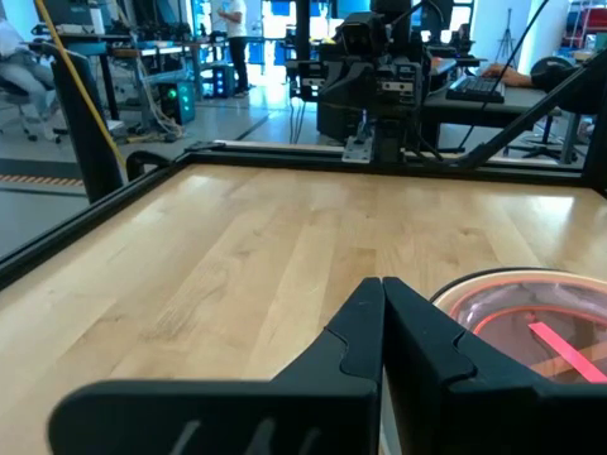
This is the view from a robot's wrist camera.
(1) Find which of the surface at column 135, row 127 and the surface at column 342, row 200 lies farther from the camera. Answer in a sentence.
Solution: Of the surface at column 135, row 127 and the surface at column 342, row 200, the one farther from the camera is the surface at column 135, row 127.
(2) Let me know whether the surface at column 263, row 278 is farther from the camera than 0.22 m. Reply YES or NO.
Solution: YES
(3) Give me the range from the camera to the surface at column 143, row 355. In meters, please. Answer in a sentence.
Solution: In camera coordinates, the surface at column 143, row 355 has a depth of 0.324 m.
